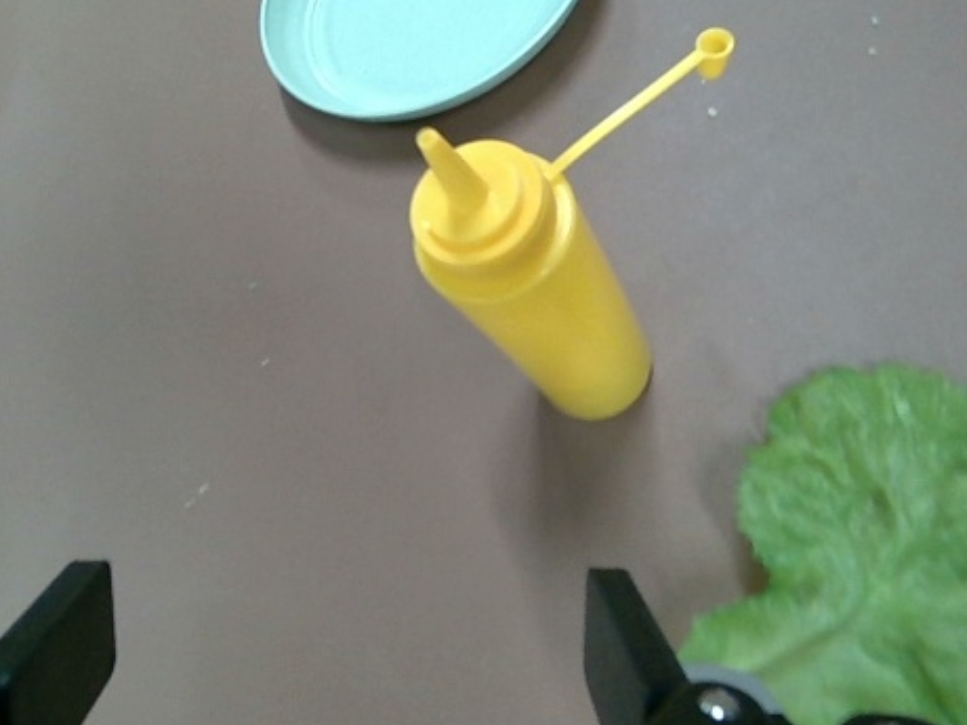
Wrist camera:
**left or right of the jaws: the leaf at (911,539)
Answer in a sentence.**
The lateral correction needed for the leaf at (911,539) is to the right.

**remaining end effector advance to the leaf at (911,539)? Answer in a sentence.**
Looking down the gripper's axis, the fingertips are behind the leaf at (911,539) by 9.8 cm.

